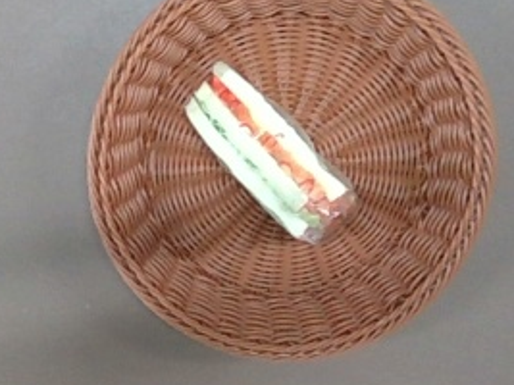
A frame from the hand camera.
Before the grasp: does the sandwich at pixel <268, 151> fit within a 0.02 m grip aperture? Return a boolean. False
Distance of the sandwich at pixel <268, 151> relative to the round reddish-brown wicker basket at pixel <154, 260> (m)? roughly 0.137 m
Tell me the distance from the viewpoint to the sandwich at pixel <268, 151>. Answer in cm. Roughly 49.6 cm from the viewpoint.
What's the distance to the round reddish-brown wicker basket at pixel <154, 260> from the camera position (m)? Depth: 0.581 m.
